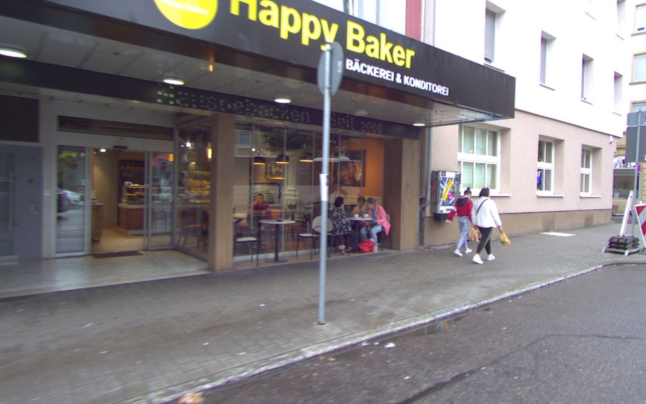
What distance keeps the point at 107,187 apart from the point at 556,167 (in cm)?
1619

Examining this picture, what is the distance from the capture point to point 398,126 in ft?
32.0

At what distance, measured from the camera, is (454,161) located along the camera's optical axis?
36.1 ft

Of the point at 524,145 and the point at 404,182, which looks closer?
the point at 404,182

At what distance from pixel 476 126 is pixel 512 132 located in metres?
1.51

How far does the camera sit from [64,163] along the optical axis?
8.44 meters

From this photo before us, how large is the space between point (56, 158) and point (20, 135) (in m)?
0.79

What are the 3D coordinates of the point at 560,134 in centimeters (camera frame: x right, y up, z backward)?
(855, 232, -1479)

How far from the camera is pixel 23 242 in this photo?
796 centimetres

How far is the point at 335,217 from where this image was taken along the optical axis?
9067mm

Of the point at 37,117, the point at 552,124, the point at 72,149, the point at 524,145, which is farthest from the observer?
the point at 552,124

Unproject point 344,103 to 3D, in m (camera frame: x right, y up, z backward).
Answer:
(0.42, 1.78, -7.82)

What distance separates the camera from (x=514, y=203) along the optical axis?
13.0 metres

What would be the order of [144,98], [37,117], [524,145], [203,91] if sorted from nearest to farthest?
[144,98] → [203,91] → [37,117] → [524,145]

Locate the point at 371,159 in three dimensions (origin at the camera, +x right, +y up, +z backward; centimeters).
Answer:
(134, 112, -1142)

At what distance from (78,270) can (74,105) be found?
3.29 m

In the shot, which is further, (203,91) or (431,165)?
(431,165)

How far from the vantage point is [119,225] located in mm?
12753

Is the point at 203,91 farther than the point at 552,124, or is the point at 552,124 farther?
the point at 552,124

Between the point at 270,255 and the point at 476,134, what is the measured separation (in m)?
7.28

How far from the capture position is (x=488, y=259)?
29.6ft

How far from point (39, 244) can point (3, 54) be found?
4.07 m

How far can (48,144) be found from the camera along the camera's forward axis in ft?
26.6
